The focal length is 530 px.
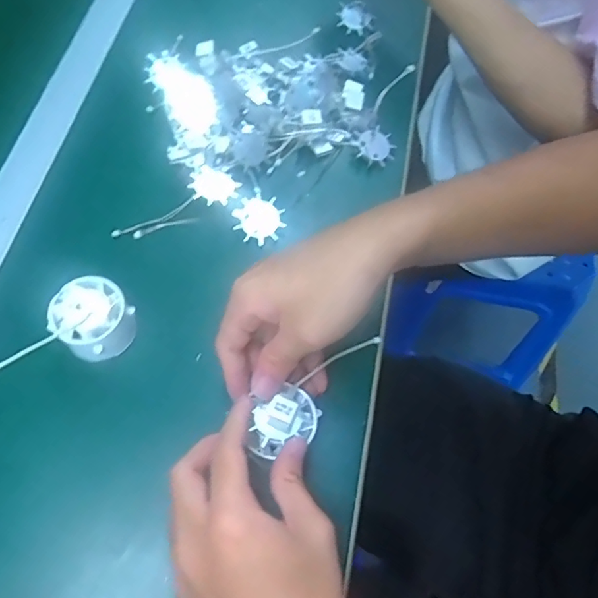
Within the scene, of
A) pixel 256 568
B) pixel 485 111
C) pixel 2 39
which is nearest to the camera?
pixel 256 568

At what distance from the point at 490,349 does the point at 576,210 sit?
65.0 centimetres

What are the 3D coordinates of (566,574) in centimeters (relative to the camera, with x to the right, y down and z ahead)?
(20.6, 21.2, 39.8)

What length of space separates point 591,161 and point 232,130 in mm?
281

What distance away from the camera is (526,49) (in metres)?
0.421

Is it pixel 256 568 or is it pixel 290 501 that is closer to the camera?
pixel 256 568

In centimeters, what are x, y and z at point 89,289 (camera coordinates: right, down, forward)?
(-14.6, -0.6, 37.1)

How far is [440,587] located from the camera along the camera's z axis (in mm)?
455

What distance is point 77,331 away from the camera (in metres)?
0.356

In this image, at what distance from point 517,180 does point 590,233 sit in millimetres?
75

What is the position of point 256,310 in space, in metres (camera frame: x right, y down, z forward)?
(-0.025, 0.007, 0.312)

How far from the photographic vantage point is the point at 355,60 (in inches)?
19.95

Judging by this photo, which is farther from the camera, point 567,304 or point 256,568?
point 567,304

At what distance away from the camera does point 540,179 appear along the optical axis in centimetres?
30.7

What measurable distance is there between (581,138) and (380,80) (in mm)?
258

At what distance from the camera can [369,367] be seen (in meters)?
0.391

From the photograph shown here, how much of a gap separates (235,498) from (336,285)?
12.3 centimetres

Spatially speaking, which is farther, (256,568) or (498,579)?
(498,579)

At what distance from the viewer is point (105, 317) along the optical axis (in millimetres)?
367

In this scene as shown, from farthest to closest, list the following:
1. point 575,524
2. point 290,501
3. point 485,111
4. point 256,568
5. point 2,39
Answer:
point 2,39 → point 485,111 → point 575,524 → point 290,501 → point 256,568

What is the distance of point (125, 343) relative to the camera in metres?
0.378

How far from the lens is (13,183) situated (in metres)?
0.453

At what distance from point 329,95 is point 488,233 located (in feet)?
0.742
